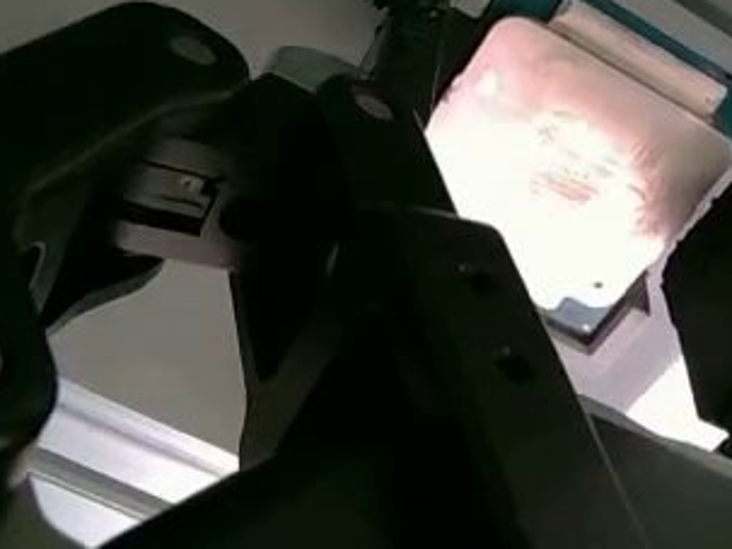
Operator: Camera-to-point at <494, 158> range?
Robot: 145 millimeters
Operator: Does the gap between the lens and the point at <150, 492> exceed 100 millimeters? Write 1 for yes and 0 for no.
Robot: 1
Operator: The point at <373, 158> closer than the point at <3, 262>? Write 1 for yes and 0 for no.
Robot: 0
